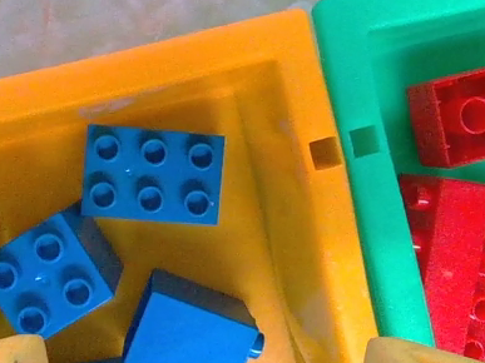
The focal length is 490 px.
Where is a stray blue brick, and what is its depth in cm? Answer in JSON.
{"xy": [58, 270], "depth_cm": 15.1}
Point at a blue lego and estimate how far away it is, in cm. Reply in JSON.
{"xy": [192, 336], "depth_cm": 16.2}
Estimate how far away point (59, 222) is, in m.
0.151
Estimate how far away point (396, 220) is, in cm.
11.9
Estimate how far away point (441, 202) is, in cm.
16.5
